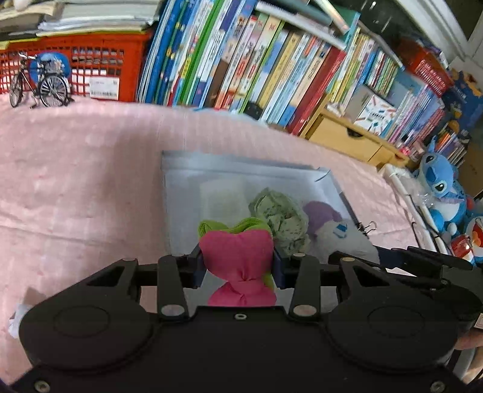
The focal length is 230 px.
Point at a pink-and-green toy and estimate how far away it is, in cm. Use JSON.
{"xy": [237, 251], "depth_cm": 12.1}
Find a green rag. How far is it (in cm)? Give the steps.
Pixel: (279, 216)
Opposite edges: (261, 191), (305, 250)
Span in the image = √((305 - 261)² + (250 - 191)²) = 74 px
Actual span ≈ 8.4 cm
Distance from the camera = focal length · actual span / span in the image = 230 · 8.4 / 74 = 26.1 cm
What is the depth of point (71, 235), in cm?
18.4
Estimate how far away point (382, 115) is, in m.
0.476
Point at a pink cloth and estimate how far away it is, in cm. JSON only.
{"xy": [75, 169], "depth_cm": 23.1}
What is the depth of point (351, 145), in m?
0.523
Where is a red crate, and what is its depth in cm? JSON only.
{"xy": [75, 63], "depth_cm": 25.8}
